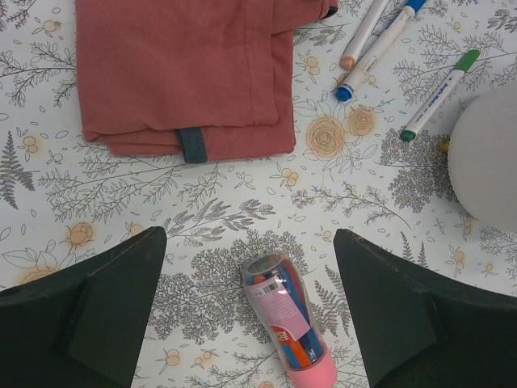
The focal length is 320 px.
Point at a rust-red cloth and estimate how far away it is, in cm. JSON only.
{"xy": [166, 66], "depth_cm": 24.0}
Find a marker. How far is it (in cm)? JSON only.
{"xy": [418, 120], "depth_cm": 31.2}
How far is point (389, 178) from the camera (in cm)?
31.8
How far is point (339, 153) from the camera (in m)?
0.31
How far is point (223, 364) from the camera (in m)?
0.29
